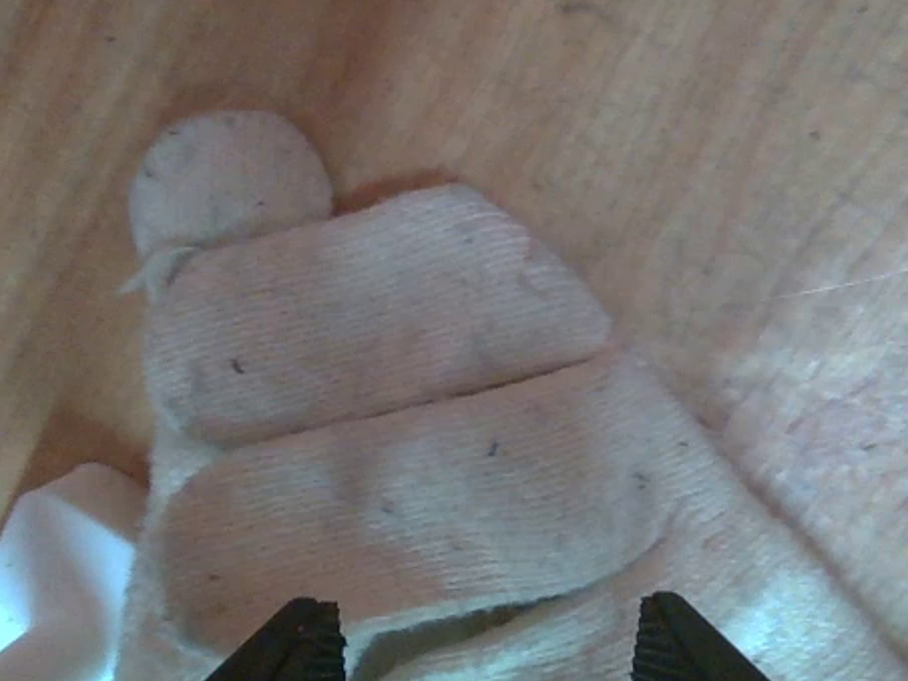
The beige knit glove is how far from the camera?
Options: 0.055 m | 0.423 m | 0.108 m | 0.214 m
0.108 m
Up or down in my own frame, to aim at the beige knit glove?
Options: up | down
up
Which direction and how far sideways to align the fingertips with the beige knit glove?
left 0.011 m
